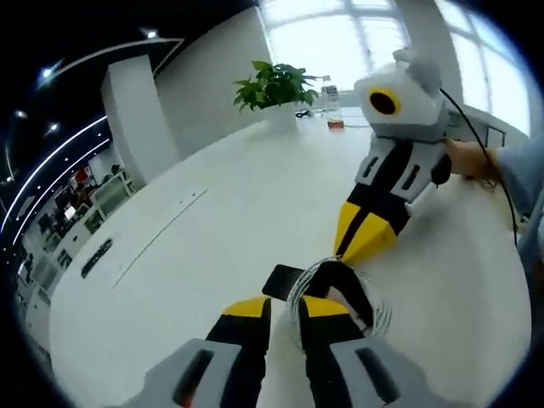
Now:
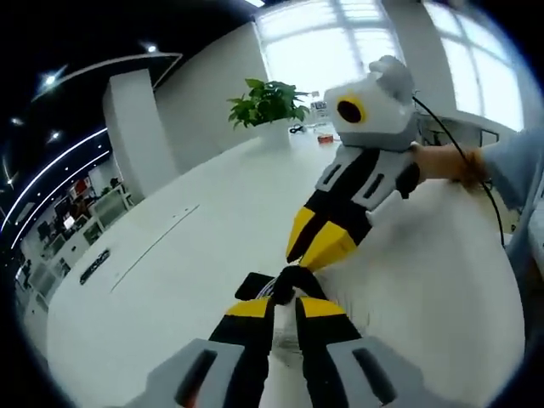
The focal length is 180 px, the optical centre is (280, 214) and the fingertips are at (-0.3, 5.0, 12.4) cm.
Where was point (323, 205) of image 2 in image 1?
[366, 198]
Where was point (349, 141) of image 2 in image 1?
[382, 132]
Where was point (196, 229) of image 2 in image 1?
[206, 217]
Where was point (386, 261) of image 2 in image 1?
[412, 255]
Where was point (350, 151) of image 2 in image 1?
[383, 143]
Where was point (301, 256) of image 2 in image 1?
[346, 248]
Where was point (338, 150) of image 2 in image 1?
[372, 141]
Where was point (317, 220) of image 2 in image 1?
[361, 214]
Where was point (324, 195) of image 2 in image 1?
[365, 188]
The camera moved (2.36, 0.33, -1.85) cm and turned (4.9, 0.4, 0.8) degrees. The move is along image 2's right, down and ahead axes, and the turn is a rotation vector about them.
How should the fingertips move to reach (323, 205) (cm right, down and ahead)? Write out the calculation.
Match in image 1: (366, 198)
Lens distortion: too large to triangulate
Estimated depth ~ 15.2 cm
Right of the camera = (x - centre x) * depth / focal length = (323 - 280) * 15.2 / 180 = 3.6 cm
Down from the camera = (y - centre y) * depth / focal length = (205 - 214) * 15.2 / 180 = -0.8 cm
From the fingertips = (right, down, depth) - fingertips = (3.6, -0.8, 15.2) - (-0.3, 5.0, 12.4) = (3.9, -5.8, 2.8) cm
Between the fingers? no
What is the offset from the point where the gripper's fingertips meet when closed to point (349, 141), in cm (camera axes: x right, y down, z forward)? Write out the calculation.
Match in image 1: (382, 132)
Lens distortion: too large to triangulate
Estimated depth ~ 15.9 cm
Right of the camera ~ 6.9 cm
Down from the camera ~ -7.3 cm
From the fingertips = (right, down, depth) - fingertips = (6.9, -7.3, 15.9) - (-0.3, 5.0, 12.4) = (7.2, -12.3, 3.5) cm
Between the fingers? no
